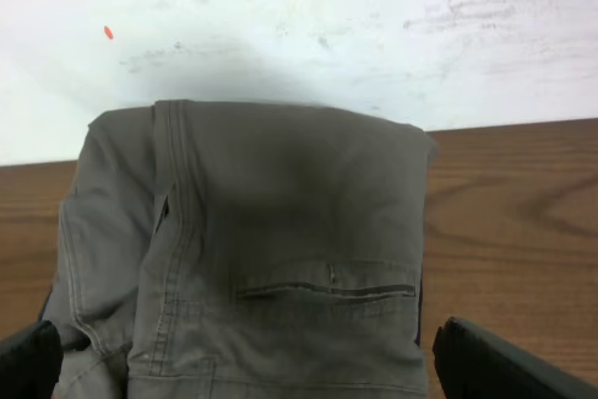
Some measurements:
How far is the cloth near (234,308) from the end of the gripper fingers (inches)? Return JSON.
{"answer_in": 7.4}
